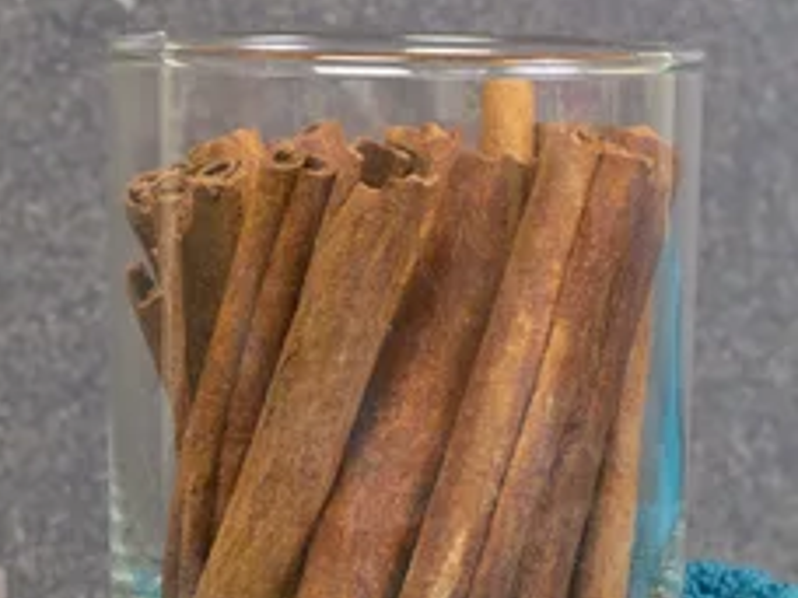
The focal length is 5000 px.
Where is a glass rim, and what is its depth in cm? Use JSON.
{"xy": [411, 54], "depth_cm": 69.8}
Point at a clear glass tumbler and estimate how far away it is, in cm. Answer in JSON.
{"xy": [400, 393], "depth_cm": 68.7}
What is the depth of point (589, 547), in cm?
69.3
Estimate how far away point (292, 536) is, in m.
0.684
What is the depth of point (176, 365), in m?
0.699
